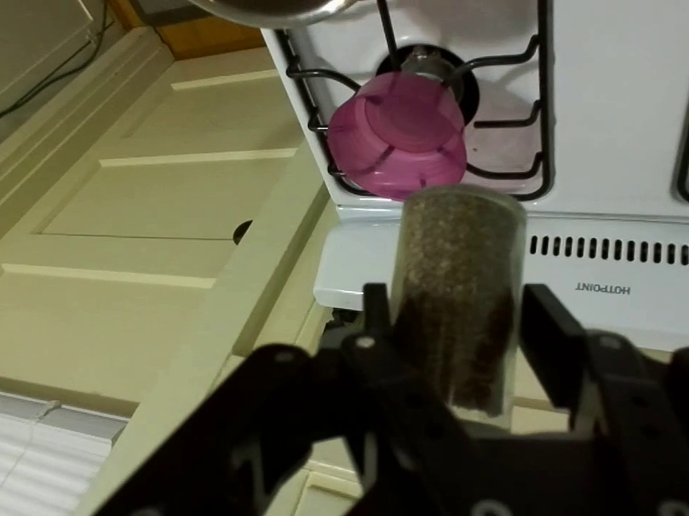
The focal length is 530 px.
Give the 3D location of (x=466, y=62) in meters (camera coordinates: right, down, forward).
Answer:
(0.098, -0.157, 0.422)

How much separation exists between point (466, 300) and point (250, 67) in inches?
62.81

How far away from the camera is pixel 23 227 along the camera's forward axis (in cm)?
133.8

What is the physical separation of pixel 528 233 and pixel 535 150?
87 mm

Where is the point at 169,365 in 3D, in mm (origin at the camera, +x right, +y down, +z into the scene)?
(-221, 137, 670)

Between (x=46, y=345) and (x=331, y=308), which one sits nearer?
(x=331, y=308)

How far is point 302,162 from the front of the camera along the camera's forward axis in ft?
2.886

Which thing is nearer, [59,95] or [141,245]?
[141,245]

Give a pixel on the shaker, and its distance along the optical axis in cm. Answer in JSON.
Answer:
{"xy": [457, 279], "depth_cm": 15.0}

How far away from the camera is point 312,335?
64.8 cm

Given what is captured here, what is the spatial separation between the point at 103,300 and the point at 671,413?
41.99 inches

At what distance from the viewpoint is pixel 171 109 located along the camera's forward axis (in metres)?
1.580

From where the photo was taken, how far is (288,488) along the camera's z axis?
1.705 feet

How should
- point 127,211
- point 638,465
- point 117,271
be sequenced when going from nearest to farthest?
point 638,465, point 117,271, point 127,211

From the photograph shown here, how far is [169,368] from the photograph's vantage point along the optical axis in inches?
26.15

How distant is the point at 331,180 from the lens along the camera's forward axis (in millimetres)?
605

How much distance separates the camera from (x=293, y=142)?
3.960 feet

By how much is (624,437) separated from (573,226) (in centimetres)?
47.6
